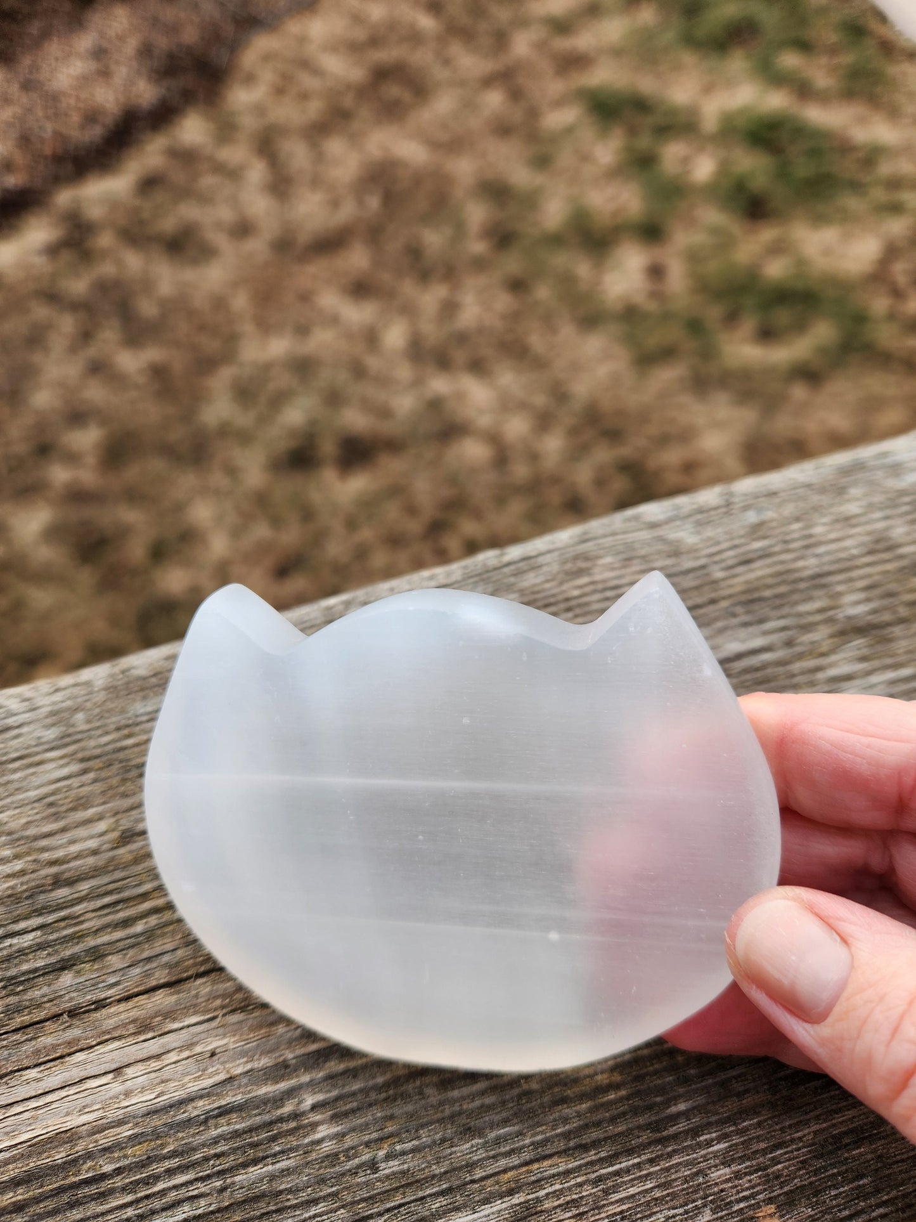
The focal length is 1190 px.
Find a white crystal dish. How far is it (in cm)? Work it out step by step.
Position in the image: (463, 818)
Edge pixels: (146, 784), (776, 857)
Size in pixels = √((776 − 146)² + (857 − 784)²) = 634 px
Physical size ≈ 8.0 cm
Depth = focal length × physical size ÷ size in pixels = 1190 × 8.0 ÷ 634 = 15.0 cm
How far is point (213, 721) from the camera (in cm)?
15.3
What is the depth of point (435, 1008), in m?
0.15
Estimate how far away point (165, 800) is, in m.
0.15
